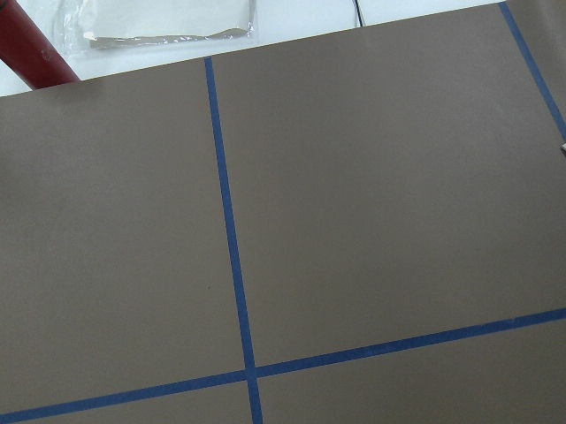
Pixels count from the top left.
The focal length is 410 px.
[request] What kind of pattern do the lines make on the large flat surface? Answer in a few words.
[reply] A grid of large rectangles
[request] What's the depth to the surface at x=179, y=194?
[reply] 48.5 cm
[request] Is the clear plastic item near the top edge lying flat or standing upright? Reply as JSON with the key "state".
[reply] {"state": "lying flat"}
[request] Which is nearer to us in this shot, the surface at x=247, y=107 or the surface at x=455, y=223?
[reply] the surface at x=455, y=223
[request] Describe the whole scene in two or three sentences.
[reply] A flat brownish-grey surface marked with blue lines fills most of the view. Beyond its far edge is a white area with a clear plastic bag lying on it, and part of a red cylindrical object shows in the top left corner. The marked surface is almost entirely empty.
[request] Which is nearer in depth, the plastic bag at x=169, y=21 or the red cylinder at x=31, y=53?
[reply] the red cylinder
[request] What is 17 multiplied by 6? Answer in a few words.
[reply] 102
[request] does the camera sit more than 100 cm from the surface at x=142, y=92
[reply] no
